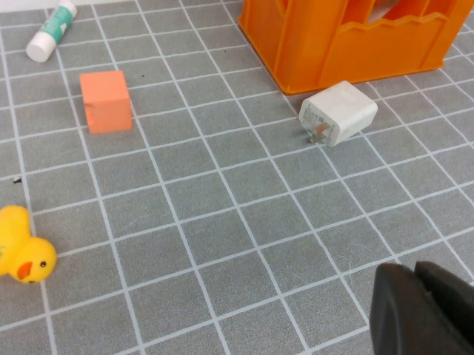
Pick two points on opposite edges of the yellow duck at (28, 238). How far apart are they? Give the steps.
Actual span ~ 4.4 cm
Edge pixels: (28, 214), (28, 282)
Span in the image = 282 - 214 = 68 px
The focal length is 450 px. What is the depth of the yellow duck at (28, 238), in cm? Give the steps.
Distance = focal length * actual span / span in the image = 450 * 4.4 / 68 = 29.1 cm
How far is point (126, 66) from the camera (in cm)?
44.8
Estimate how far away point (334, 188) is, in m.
0.38
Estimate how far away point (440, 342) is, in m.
0.07
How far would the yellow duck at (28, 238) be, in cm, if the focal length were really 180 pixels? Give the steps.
Distance = focal length * actual span / span in the image = 180 * 4.4 / 68 = 11.6 cm
